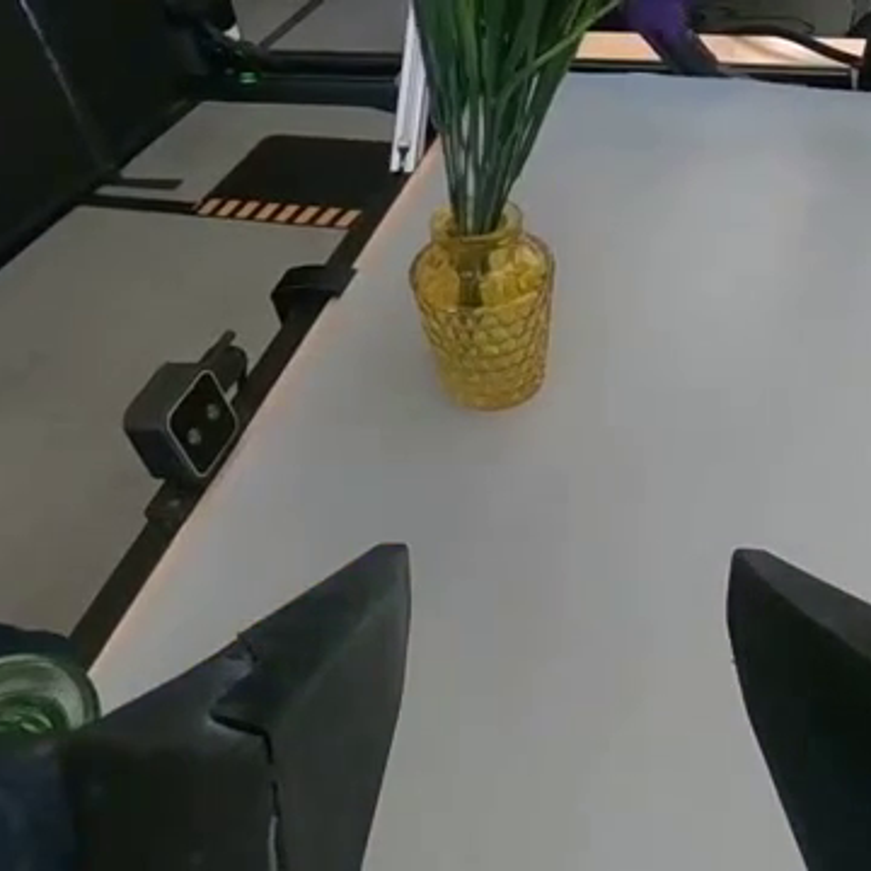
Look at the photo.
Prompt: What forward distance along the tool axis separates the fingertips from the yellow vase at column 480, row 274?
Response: 29.1 centimetres

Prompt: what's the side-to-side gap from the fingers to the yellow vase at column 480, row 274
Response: left: 2.2 centimetres

